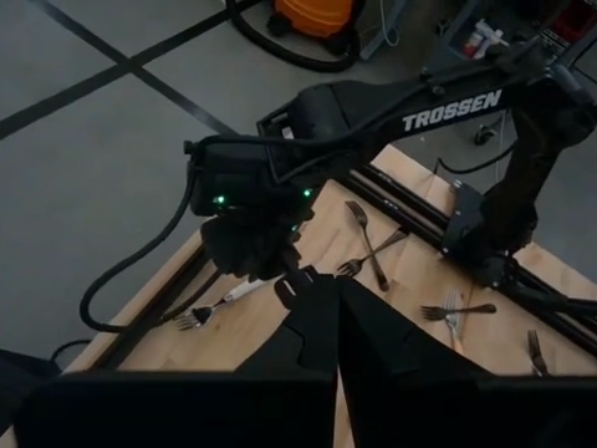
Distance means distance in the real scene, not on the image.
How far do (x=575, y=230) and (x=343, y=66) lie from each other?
1.767 meters

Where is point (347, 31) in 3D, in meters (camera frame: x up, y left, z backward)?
(1.271, -0.326, -2.660)

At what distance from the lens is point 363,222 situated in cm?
69.6

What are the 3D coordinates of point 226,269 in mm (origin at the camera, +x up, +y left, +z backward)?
(-45, 71, -401)

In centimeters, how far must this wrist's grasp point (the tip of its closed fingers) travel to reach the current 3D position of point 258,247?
31.0

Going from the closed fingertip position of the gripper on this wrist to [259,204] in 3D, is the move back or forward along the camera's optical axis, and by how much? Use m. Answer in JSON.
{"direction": "forward", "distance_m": 0.270}

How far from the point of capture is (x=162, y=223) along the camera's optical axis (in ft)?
4.979

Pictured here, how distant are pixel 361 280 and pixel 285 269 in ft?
0.731

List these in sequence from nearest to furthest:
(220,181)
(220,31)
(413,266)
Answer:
1. (220,181)
2. (413,266)
3. (220,31)

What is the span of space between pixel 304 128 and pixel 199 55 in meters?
2.039

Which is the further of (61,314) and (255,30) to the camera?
(255,30)

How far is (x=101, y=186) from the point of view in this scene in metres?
1.515

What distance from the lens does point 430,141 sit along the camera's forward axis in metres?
2.424

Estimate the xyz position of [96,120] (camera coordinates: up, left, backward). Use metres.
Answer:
(0.430, 0.836, -1.675)

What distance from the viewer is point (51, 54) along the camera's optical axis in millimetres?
1788

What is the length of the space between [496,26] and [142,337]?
115.99 inches

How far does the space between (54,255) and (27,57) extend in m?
0.982

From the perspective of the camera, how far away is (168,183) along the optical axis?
162.3cm

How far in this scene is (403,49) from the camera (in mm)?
2957

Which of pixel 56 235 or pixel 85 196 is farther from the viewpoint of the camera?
pixel 85 196

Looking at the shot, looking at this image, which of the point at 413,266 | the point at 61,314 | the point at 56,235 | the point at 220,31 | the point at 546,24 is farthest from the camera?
the point at 546,24

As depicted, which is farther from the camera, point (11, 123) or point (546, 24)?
point (546, 24)

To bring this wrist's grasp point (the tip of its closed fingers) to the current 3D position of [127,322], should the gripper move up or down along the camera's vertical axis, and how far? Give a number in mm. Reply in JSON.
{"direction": "down", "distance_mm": 95}

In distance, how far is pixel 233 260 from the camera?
0.400 metres

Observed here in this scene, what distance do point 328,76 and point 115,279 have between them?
174.3 cm

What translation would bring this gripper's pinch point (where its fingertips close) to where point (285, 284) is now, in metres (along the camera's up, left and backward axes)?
(-0.045, 0.026, -0.325)

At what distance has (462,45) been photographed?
239.2 cm
